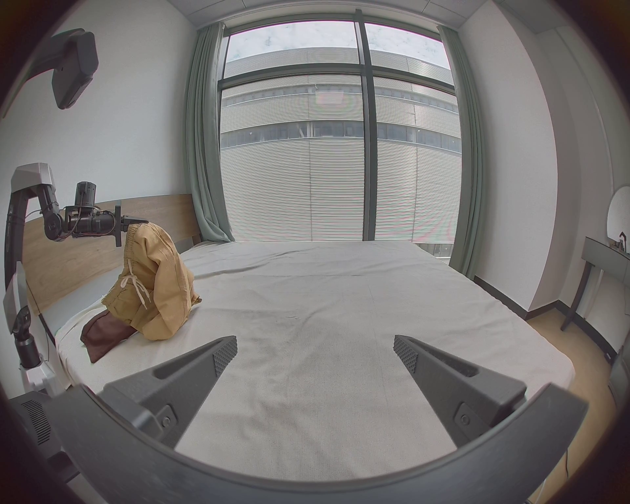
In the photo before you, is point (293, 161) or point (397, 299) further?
point (293, 161)

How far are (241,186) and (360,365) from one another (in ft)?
5.19

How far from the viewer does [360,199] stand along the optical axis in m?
1.47

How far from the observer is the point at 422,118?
1.14 meters

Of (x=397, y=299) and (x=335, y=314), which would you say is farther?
(x=397, y=299)

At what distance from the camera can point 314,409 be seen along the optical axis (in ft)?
0.82

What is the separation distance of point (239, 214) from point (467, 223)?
211.5 cm

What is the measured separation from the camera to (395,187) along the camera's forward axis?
1.34 metres

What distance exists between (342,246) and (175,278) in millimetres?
1061

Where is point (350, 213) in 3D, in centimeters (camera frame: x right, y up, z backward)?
(32.0, 35.0, -150.5)

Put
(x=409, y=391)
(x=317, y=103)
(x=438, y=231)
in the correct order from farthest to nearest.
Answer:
1. (x=438, y=231)
2. (x=317, y=103)
3. (x=409, y=391)

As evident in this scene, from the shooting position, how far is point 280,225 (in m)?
1.52

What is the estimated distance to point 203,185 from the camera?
1.27 m

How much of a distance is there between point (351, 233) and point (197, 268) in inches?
49.74

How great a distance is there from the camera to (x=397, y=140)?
1221 mm

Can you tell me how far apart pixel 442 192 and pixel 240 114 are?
79.35 inches

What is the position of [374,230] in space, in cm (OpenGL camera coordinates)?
(52.0, 19.0, -144.1)

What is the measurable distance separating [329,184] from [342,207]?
22.9cm

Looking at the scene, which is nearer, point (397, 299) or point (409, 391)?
point (409, 391)

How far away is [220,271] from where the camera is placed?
0.83 m

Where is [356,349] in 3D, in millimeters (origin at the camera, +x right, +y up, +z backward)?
(103, -244, -385)

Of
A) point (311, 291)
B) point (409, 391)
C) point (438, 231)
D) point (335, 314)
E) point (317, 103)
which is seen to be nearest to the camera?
point (409, 391)

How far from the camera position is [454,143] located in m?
1.15
